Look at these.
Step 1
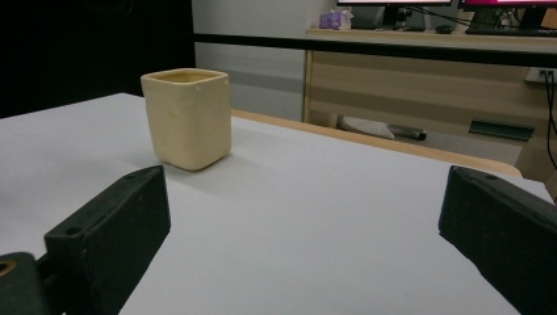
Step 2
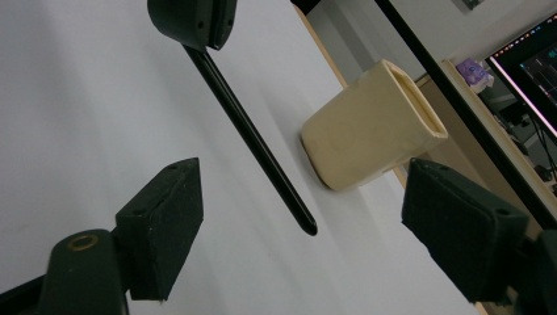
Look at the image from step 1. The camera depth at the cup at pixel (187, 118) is 312 mm.
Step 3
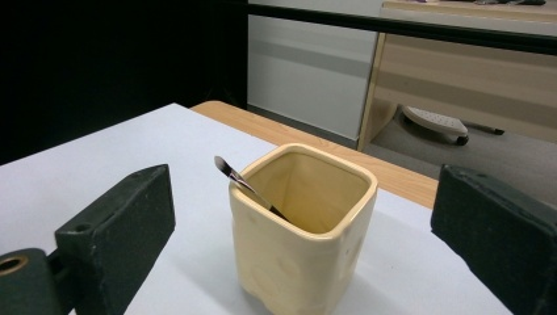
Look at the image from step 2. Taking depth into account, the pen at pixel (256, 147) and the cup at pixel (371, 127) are 149 mm apart.
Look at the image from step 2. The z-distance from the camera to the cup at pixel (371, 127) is 243 mm.
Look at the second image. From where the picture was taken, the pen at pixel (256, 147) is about 124 mm away.
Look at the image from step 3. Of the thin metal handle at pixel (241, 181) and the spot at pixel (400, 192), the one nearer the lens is the thin metal handle at pixel (241, 181).
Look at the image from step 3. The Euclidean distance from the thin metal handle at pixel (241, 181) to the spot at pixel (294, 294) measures 80 mm.
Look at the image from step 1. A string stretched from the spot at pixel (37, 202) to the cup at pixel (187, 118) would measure 171 mm.
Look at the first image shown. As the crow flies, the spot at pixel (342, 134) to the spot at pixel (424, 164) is 180 mm.
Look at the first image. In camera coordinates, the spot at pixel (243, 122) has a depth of 517 mm.
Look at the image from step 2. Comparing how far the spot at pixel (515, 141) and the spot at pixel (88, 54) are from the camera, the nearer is the spot at pixel (88, 54).
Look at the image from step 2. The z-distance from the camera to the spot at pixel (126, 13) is 228 mm.
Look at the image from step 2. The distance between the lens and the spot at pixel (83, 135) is 154 mm.
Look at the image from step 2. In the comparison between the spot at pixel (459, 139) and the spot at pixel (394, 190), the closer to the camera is the spot at pixel (394, 190).
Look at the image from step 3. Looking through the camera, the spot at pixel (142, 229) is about 73 mm away.
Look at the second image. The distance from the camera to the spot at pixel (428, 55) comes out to 1034 mm.
